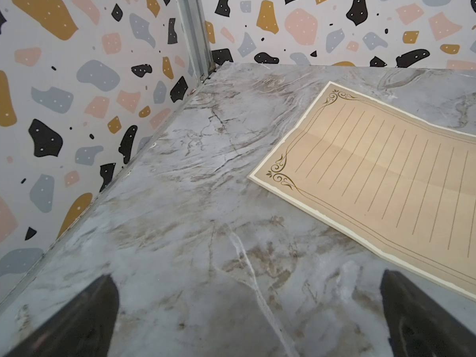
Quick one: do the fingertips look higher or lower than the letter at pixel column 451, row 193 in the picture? The fingertips are lower in the picture.
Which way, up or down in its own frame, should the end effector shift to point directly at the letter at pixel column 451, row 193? You'd move down.
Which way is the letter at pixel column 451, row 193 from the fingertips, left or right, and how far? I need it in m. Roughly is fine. Should be 0.19 m right.
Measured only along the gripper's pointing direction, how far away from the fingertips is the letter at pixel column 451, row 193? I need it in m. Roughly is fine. About 0.13 m.
